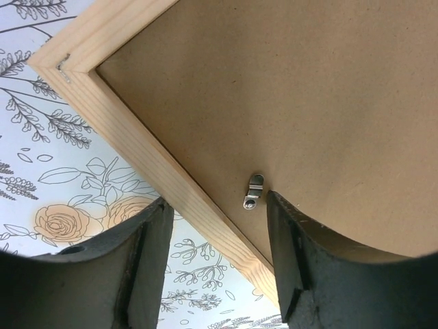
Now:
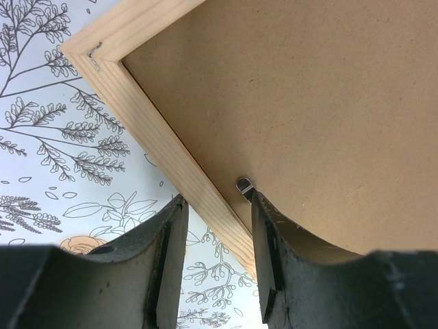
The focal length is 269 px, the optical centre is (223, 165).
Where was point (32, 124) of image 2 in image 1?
[0, 74]
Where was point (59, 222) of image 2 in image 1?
[34, 188]
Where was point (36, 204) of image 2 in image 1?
[8, 167]
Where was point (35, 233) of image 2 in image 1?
[9, 199]
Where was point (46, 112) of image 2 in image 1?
[14, 60]
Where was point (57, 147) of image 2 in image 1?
[28, 102]
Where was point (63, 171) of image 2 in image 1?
[36, 130]
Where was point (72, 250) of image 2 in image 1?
[49, 220]
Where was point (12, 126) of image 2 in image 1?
out of view
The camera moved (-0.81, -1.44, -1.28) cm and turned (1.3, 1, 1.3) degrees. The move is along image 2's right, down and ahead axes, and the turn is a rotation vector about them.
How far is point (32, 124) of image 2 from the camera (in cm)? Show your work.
Same point in image 1: (0, 74)
Lens distortion: small
Without the rotation = (0, 74) rotated by (-1.3, -1, -1.3) degrees = (-8, 85)
Shift in x = -8 - 32 = -40 px
Pixels from centre = -8 - 223 = -231 px
Depth = (focal length * move right - pixels from centre * move ahead) / shift = (269 * (-0.81) - (-231) * (-1.28)) / (-40) = (-217.89 - 295.68) / (-40) = -513.57 / (-40) = 12.8 cm
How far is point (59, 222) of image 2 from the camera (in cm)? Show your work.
Same point in image 1: (34, 188)
Lens distortion: small
Without the rotation = (34, 188) rotated by (-1.3, -1, -1.3) degrees = (27, 199)
Shift in x = 27 - 59 = -32 px
Pixels from centre = 27 - 223 = -196 px
Depth = (focal length * move right - pixels from centre * move ahead) / shift = (269 * (-0.81) - (-196) * (-1.28)) / (-32) = (-217.89 - 250.88) / (-32) = -468.77 / (-32) = 14.6 cm
